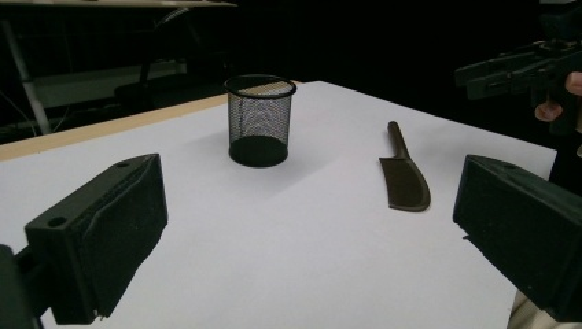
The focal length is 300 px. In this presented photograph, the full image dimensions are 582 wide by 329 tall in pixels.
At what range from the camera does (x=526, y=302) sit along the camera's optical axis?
0.24m

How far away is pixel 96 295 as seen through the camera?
0.211ft

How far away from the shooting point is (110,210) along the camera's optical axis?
0.07 metres

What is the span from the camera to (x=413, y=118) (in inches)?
23.14

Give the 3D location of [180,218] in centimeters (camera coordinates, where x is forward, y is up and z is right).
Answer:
(30.0, -5.4, -11.1)

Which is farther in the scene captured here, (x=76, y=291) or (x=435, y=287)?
(x=435, y=287)

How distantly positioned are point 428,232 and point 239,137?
0.24 metres

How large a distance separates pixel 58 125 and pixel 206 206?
6.117ft

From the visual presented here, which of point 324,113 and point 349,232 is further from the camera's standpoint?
point 324,113

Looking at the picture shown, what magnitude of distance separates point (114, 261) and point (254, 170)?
315 mm

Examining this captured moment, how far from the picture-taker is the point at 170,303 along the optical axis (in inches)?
8.71

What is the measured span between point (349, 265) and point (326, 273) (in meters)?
0.02

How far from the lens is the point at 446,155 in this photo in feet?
1.51

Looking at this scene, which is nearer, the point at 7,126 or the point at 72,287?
the point at 72,287

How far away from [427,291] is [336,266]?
0.08m

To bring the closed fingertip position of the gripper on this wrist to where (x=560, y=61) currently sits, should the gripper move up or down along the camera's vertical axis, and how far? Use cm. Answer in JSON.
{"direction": "up", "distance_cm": 11.3}

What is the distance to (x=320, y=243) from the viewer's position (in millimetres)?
285

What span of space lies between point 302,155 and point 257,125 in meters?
0.10

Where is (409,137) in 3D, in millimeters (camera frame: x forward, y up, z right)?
(507, 46, 203)

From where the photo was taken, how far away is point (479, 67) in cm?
38.7

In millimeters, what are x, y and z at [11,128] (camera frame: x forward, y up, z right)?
(1612, 200, -1521)

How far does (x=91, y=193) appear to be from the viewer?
0.226ft

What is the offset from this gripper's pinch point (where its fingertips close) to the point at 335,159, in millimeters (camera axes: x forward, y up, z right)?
(312, 9, 54)

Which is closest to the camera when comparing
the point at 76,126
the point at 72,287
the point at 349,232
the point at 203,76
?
the point at 72,287

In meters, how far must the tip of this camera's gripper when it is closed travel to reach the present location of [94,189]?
0.07

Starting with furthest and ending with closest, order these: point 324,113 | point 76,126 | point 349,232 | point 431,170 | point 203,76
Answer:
1. point 76,126
2. point 203,76
3. point 324,113
4. point 431,170
5. point 349,232

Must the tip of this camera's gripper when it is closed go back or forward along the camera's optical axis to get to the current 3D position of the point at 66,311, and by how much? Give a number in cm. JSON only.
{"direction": "back", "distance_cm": 4.9}
